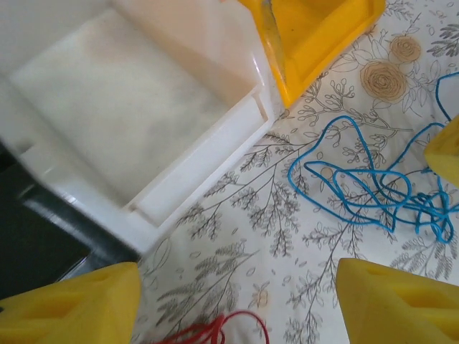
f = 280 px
[request] Report fingertip-to-white bin near column 134, row 100 range. Answer in centimetres.
[reply] ~15.7 centimeters
